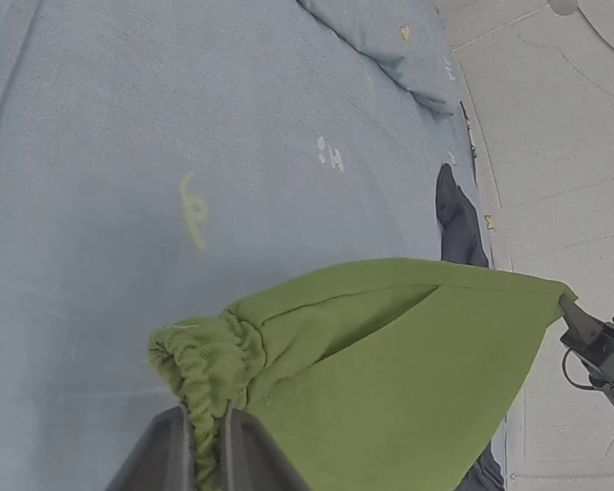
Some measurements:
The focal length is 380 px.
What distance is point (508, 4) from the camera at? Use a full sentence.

Looking through the camera, point (508, 4) is about 104.4 cm away.

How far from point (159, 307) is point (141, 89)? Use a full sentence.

The distance separating point (141, 89) and point (159, 307) is roughly 14.5 cm.

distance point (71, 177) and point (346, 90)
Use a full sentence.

Going straight from point (71, 177) to point (346, 90) covers 39.3 cm.

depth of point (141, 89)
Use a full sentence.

The distance from the camera to point (141, 89) is 22.4 cm.

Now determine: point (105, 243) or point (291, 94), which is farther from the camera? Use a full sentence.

In this photo, of point (105, 243) and point (291, 94), the more distant one is point (291, 94).

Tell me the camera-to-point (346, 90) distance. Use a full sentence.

In camera coordinates, point (346, 90) has a depth of 48.3 cm.

